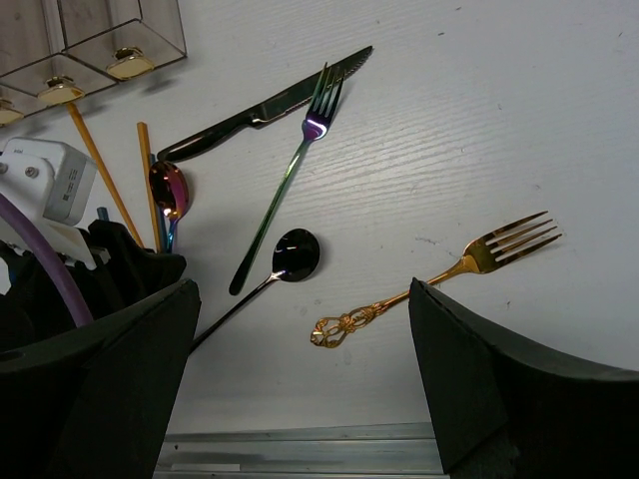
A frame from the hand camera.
- Left or right of the claw is the gold fork at (439, 274)?
= right
- What distance is the gold fork at (439, 274) from the camera at (inches)? Number only.
= 12.0
